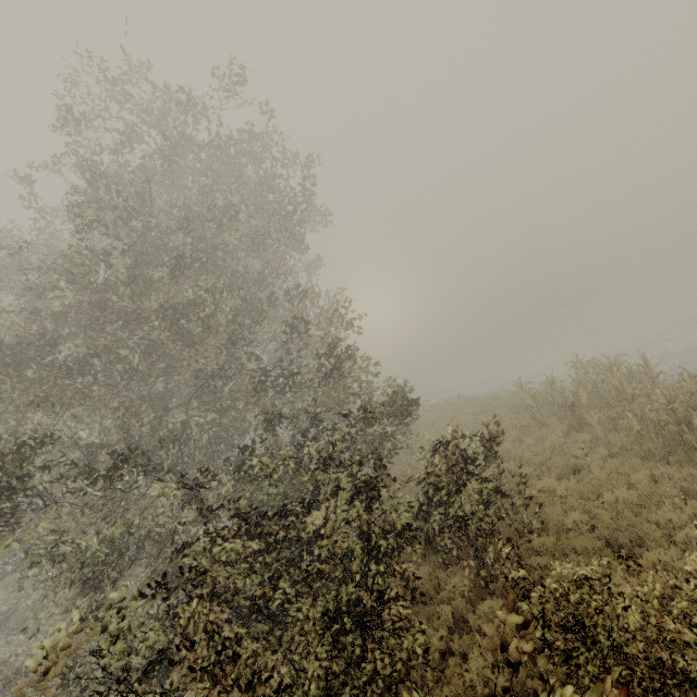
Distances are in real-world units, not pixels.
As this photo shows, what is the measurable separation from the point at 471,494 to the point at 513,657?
4.82 meters

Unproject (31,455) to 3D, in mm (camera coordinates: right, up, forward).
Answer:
(-4651, -1572, 5105)

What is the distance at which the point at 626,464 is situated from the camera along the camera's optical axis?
9219 mm

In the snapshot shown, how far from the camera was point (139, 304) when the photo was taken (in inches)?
334

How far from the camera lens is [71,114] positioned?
8516 mm

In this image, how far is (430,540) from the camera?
9.01 m

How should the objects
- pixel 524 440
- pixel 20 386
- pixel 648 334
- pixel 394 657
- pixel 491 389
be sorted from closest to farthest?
pixel 394 657 → pixel 20 386 → pixel 524 440 → pixel 648 334 → pixel 491 389

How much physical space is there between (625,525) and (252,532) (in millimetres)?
7446

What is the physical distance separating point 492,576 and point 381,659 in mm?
4119

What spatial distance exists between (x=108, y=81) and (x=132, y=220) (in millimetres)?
4964

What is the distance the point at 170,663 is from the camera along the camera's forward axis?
2404 mm

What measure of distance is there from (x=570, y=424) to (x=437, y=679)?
11383mm

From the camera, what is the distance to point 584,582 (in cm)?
360

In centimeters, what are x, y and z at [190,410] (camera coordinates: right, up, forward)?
(-439, -171, 966)

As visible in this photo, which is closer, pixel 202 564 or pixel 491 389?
pixel 202 564

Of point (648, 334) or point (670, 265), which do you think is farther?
point (670, 265)

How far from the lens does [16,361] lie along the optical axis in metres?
7.58

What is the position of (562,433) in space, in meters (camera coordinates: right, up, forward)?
(7.79, -3.11, 12.69)

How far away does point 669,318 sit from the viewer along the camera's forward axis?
24141 mm

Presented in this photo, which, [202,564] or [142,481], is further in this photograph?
[142,481]

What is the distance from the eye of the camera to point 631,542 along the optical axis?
7281 millimetres

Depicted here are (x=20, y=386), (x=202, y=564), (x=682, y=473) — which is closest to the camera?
(x=202, y=564)

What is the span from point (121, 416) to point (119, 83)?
9.32 metres
